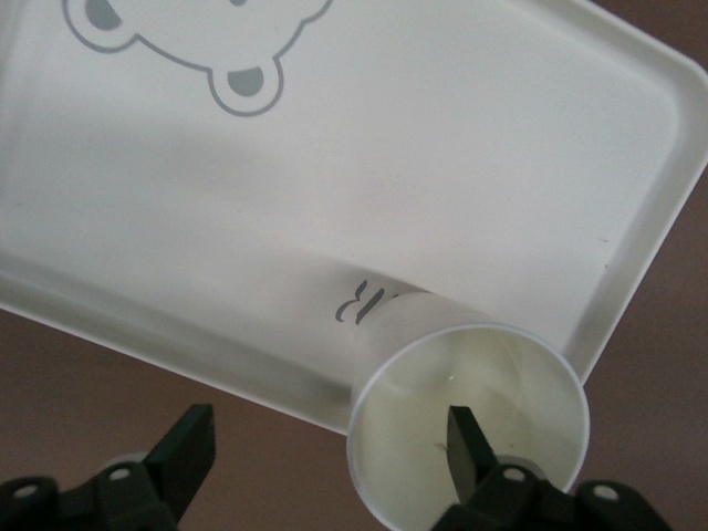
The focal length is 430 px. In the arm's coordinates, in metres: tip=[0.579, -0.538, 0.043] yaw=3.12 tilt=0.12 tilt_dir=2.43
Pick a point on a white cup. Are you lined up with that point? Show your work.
White cup: pixel (434, 354)
Spot straight below the gripper: (327, 381)
Error right in the image ≈ 0.053 m
Error up in the image ≈ 0.012 m
Image right, in the arm's axes = (cos(yaw), sin(yaw)) = (cos(3.12), sin(3.12)) = (-1.000, 0.022)
Image up, in the arm's axes = (-sin(yaw), cos(yaw)) = (-0.022, -1.000)
Move = error right · image right + error up · image up = 0.053 · (-1.000, 0.022) + 0.012 · (-0.022, -1.000) = (-0.053, -0.011) m
New position = tip + move = (0.579, -0.538) + (-0.053, -0.011) = (0.526, -0.549) m
Distance to move = √((-0.053)² + (-0.011)²) = 0.054 m
Lined up (within 0.02 m)? 0.054 ≥ 0.02, so no
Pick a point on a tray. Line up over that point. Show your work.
Tray: pixel (212, 207)
Spot straight below the gripper: (327, 381)
Error right in the image ≈ -0.049 m
Error up in the image ≈ 0.086 m
Image right, in the arm's axes = (cos(yaw), sin(yaw)) = (cos(3.12), sin(3.12)) = (-1.000, 0.022)
Image up, in the arm's axes = (-sin(yaw), cos(yaw)) = (-0.022, -1.000)
Move = error right · image right + error up · image up = -0.049 · (-1.000, 0.022) + 0.086 · (-0.022, -1.000) = (0.047, -0.087) m
New position = tip + move = (0.579, -0.538) + (0.047, -0.087) = (0.626, -0.625) m
Distance to move = √(0.047² + (-0.087)²) = 0.099 m
Lined up to begin with (within 0.02 m)? 0.099 ≥ 0.02, so no
